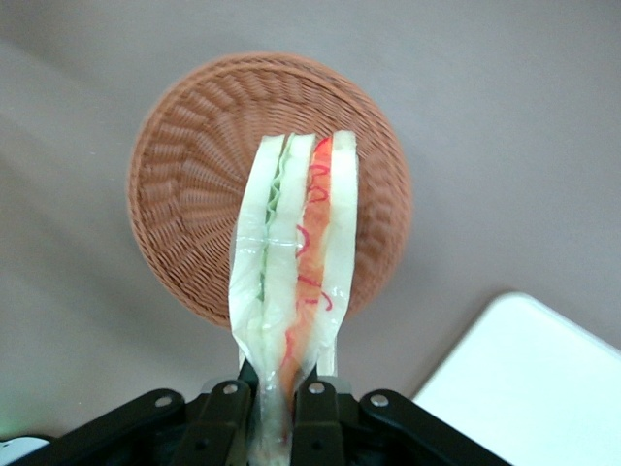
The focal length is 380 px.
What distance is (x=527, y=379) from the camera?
462 millimetres

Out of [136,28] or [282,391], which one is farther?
[136,28]

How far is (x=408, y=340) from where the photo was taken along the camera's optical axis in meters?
0.466

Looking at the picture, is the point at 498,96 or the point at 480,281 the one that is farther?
the point at 480,281

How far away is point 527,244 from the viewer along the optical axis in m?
0.423

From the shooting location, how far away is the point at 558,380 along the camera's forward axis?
1.506 ft

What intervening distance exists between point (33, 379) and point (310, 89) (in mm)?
548

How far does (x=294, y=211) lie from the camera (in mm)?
150

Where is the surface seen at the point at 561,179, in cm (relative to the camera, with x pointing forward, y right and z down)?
(40.3, 26.7, -6.4)

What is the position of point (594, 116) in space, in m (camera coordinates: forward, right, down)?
(0.385, 0.289, -0.125)

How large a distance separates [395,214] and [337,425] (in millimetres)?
302

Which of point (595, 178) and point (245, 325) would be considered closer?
point (245, 325)

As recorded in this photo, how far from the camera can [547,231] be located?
418 mm

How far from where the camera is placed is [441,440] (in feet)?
0.302

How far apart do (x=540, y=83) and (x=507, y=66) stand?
0.124 feet

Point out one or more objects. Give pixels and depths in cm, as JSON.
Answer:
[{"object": "tray", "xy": [529, 379], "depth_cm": 46.2}, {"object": "sandwich", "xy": [296, 262], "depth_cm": 14.2}, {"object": "basket", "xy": [184, 184], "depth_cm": 43.0}]

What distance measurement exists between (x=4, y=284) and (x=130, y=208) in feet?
0.839

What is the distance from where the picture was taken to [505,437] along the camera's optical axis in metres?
0.485
